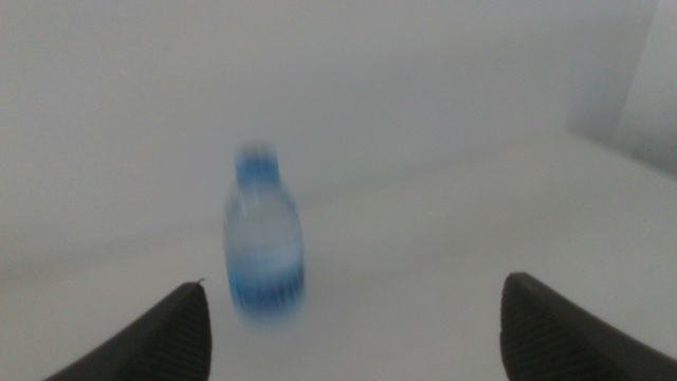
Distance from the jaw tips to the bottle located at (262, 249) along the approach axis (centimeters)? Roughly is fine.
23 centimeters in the pointing direction.

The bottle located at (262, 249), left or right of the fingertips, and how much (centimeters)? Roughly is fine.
6 centimeters left.

